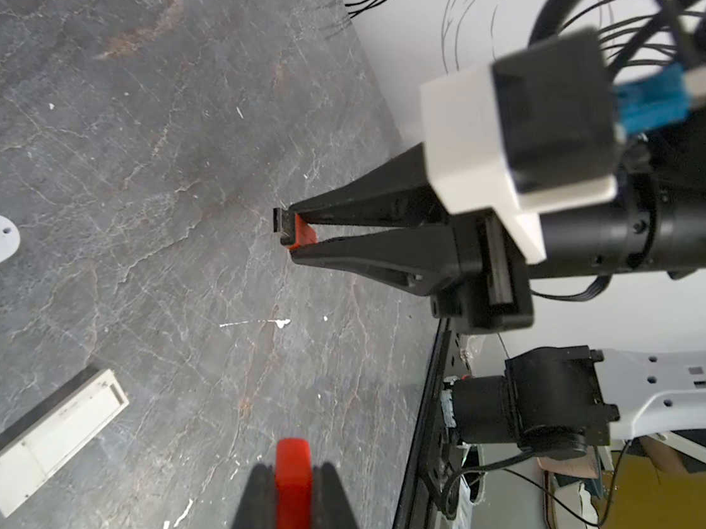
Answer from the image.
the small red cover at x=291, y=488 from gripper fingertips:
0.7 cm.
